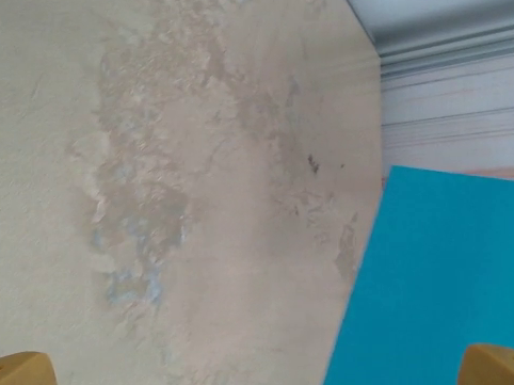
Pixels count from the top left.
Question: How far is the sheet at (x=466, y=314) in front of your fingers, counting only the direction they point?
1: 2.8 in
2: 5.3 in
Answer: 2: 5.3 in

Question: Align with the sheet at (x=466, y=314): left or right?
1: left
2: right
Answer: 2: right

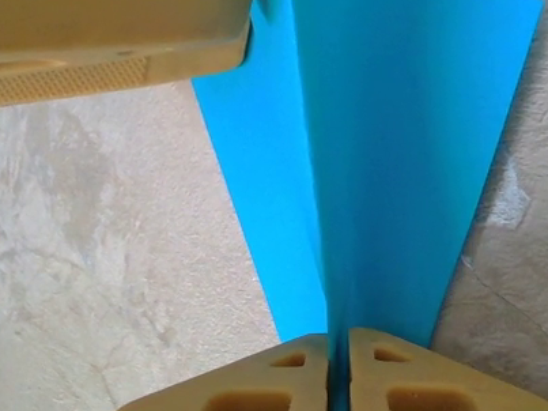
Question: How far is the sheet at (x=382, y=110) in front of your fingers, counting only the direction they point in inches?
Answer: 0.4 in.

